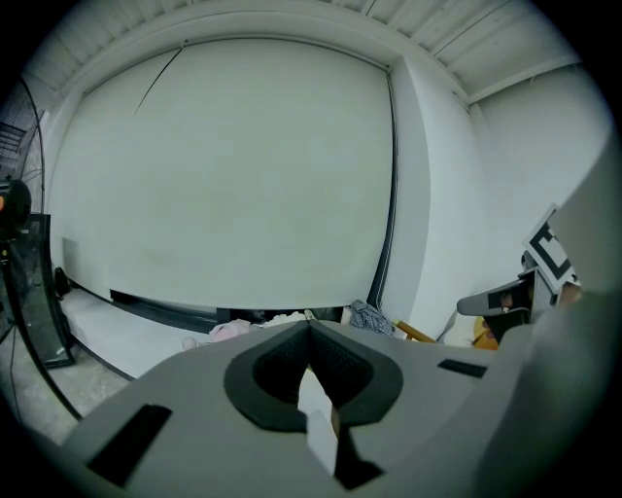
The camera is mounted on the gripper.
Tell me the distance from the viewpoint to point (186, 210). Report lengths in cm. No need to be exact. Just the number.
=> 54
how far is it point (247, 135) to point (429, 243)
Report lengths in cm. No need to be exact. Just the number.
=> 99
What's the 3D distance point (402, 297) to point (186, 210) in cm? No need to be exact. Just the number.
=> 115
